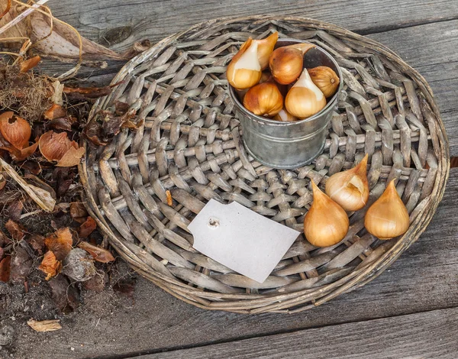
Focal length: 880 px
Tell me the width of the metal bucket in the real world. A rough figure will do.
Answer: 10 cm.
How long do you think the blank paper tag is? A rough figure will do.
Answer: 8 cm.
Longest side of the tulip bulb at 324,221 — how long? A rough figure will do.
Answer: 5 cm.
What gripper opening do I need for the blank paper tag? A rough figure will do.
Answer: 5 cm.
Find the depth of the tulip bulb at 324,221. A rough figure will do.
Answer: 72 cm.
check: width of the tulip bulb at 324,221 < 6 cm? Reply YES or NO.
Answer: YES.
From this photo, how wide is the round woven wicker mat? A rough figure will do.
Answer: 33 cm.
